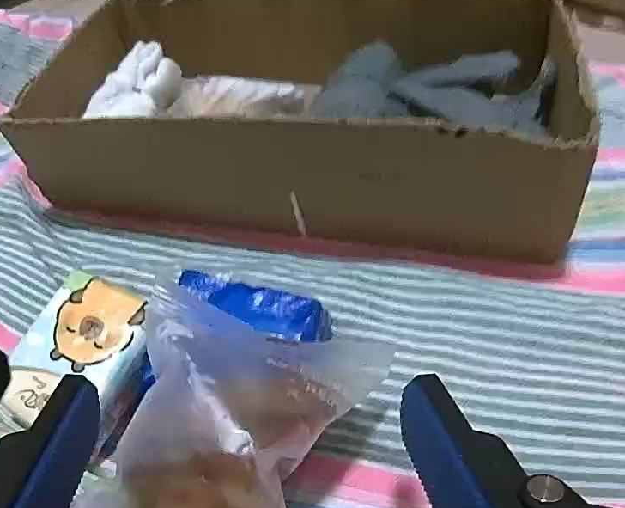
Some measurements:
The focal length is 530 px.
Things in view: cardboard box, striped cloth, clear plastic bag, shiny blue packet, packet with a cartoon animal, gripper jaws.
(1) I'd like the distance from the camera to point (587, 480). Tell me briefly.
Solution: The range from the camera to point (587, 480) is 0.145 metres.
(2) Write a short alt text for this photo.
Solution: A gripper reaches toward a plastic bag and small packets on a striped cloth, in front of an open cardboard box.
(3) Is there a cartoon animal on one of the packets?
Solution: Yes, there is.
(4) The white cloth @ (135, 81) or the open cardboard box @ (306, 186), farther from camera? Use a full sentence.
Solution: Of the pair the white cloth @ (135, 81) and the open cardboard box @ (306, 186), the one farther out is the white cloth.
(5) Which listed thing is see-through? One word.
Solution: Bag
